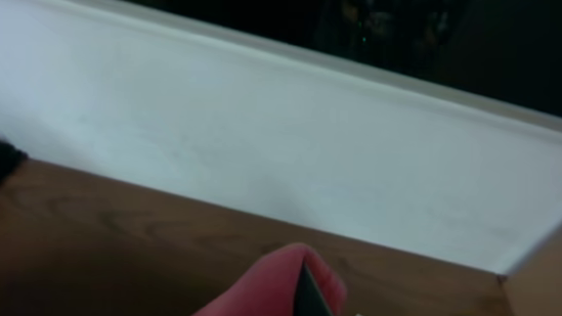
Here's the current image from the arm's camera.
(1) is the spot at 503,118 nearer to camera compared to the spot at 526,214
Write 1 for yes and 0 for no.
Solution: 1
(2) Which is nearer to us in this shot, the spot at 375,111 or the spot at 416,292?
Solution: The spot at 375,111.
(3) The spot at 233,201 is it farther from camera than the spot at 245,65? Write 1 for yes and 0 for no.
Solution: 1
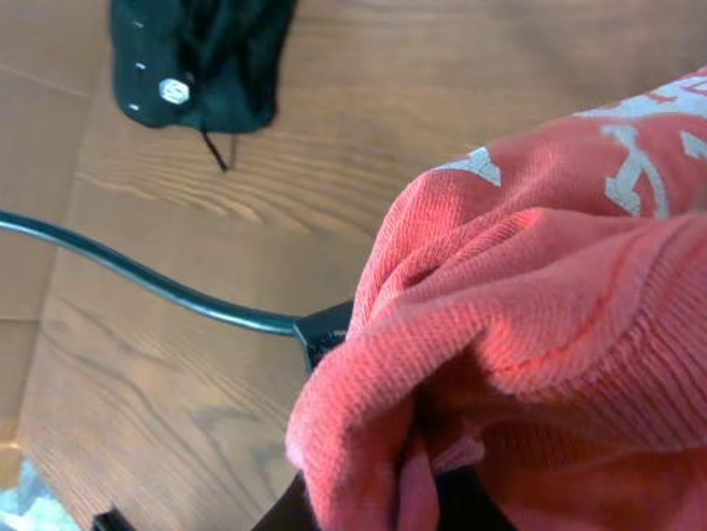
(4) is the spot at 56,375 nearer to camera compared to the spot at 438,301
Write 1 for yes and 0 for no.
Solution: 0
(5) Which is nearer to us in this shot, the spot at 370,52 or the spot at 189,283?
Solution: The spot at 370,52.
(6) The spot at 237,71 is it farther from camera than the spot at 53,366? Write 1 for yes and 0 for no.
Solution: 0
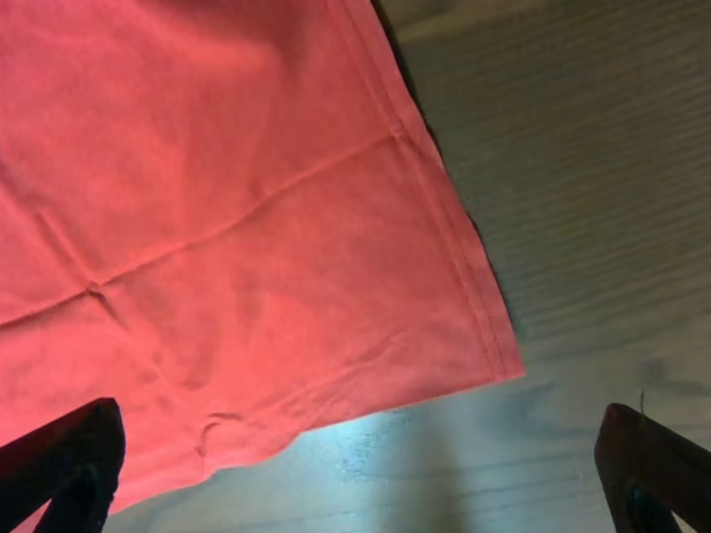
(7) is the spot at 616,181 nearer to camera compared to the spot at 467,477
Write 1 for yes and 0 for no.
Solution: 1
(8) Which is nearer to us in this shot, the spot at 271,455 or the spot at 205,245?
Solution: The spot at 205,245.
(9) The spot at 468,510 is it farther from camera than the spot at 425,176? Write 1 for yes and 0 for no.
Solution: 1
